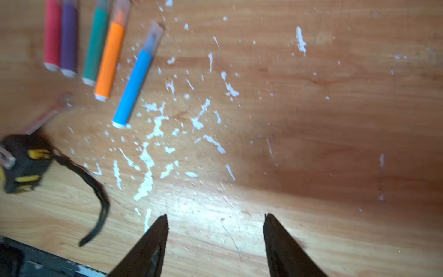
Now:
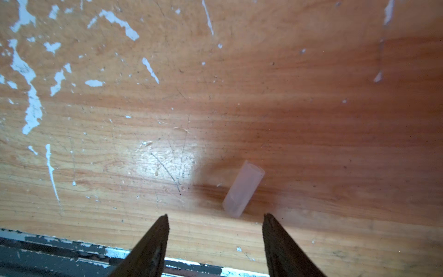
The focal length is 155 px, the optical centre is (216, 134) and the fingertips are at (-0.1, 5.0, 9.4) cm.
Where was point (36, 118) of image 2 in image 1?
[146, 190]
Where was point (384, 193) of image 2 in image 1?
out of view
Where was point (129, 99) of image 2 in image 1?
[213, 187]
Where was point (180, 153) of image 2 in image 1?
[244, 229]
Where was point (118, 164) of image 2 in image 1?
[197, 230]
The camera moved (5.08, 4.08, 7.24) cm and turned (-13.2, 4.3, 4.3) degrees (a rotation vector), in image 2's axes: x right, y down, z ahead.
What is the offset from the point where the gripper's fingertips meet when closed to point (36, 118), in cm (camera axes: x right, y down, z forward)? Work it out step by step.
In image 1: (146, 190)
Lens distortion: small
With the camera's turn undone = (146, 190) rotated by (13.2, -4.3, -4.3) degrees = (139, 159)
Disparity in x = 139 - 36 = 103 px
Pixels from centre = 139 - 216 = -77 px
Depth = (focal length × move right - pixels from centre × move ahead) / disparity = (155 × 5.08 - (-77) × 7.24) / 103 = (787.4 - (-557.48)) / 103 = 1344.88 / 103 = 13.1 cm
Right of the camera = (x - centre x) × depth / focal length = (36 - 216) × 13.1 / 155 = -15.2 cm
Down from the camera = (y - centre y) × depth / focal length = (118 - 134) × 13.1 / 155 = -1.4 cm
From the fingertips = (right, down, depth) - fingertips = (-15.2, -1.4, 13.1) - (-0.1, 5.0, 9.4) = (-15.1, -6.4, 3.7) cm
Would closing now pinch that exact spot? no
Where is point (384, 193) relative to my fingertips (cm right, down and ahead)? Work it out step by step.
In image 1: out of view, so can't triangulate
Depth by eye ≈ 10.4 cm
Right of the camera ≈ 11.3 cm
Down from the camera ≈ 3.7 cm
From the fingertips = (right, down, depth) - fingertips = (11.3, 3.7, 10.4) - (-0.1, 5.0, 9.4) = (11.4, -1.3, 1.0) cm
Would closing now pinch that exact spot? no
